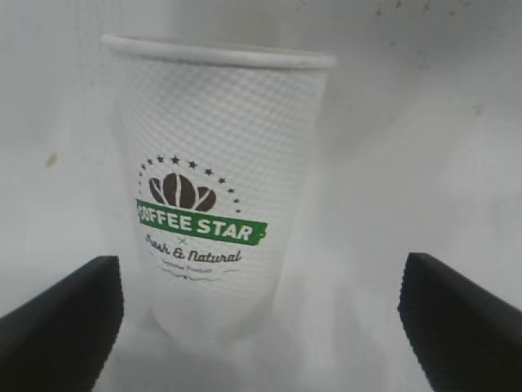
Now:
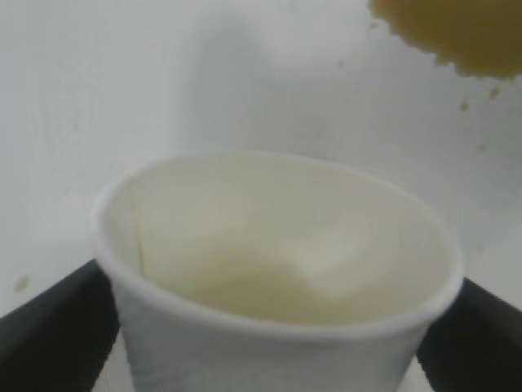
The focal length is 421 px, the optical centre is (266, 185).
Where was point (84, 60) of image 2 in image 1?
out of view
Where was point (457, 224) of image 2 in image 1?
[378, 102]
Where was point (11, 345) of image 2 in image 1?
on the gripper
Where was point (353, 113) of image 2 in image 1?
[303, 16]
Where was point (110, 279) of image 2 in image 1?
on the gripper
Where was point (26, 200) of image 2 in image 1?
[62, 85]
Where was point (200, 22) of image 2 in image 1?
out of view
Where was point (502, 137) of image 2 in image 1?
[407, 35]
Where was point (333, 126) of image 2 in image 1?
[289, 26]
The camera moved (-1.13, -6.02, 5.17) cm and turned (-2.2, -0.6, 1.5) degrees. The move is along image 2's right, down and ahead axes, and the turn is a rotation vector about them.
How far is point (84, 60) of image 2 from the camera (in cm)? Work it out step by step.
Match in image 1: out of view, so can't triangulate
Depth ~ 14.0 cm
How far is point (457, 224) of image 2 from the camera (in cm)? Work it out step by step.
Match in image 1: (378, 102)
Lens distortion: small
With the camera's turn undone = (378, 102) rotated by (2.2, 0.6, -1.5) degrees = (381, 82)
Disparity in y = 82 - 224 = -142 px
Pixels from centre = 82 - 185 = -103 px
Depth = (focal length * move down - pixels from centre * move ahead) / disparity = (421 * (-6.02) - (-103) * 5.17) / (-142) = (-2534.42 - (-532.51)) / (-142) = -2001.91 / (-142) = 14.1 cm
